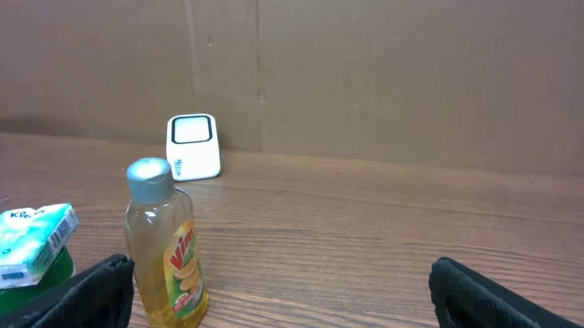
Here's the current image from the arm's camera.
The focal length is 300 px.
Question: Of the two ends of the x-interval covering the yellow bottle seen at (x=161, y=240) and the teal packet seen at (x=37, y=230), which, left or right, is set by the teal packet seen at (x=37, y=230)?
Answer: left

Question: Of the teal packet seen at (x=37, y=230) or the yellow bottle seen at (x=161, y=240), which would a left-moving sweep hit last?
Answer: the teal packet

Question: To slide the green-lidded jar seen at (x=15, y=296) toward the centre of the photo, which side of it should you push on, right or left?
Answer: left

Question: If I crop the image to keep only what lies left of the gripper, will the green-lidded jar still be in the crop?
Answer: yes

